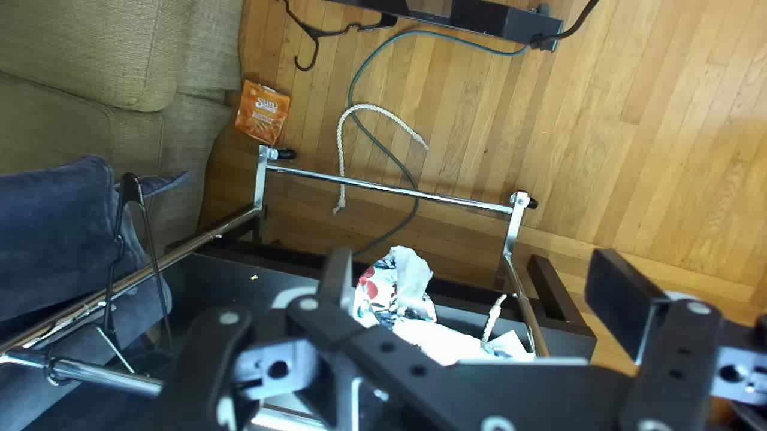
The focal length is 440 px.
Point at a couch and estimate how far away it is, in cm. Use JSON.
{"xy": [90, 53], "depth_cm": 83.9}
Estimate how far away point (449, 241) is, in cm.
131.2
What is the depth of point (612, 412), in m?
0.084
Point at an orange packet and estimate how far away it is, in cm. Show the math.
Pixel: (262, 112)
Endpoints: (250, 137), (269, 88)
Size in the image = √((269 − 250)² + (137 − 88)²) = 53 px
Real size ≈ 15.4 cm
Depth = focal length × real size / size in the image = 440 × 15.4 / 53 = 127.8 cm
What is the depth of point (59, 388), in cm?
61.9
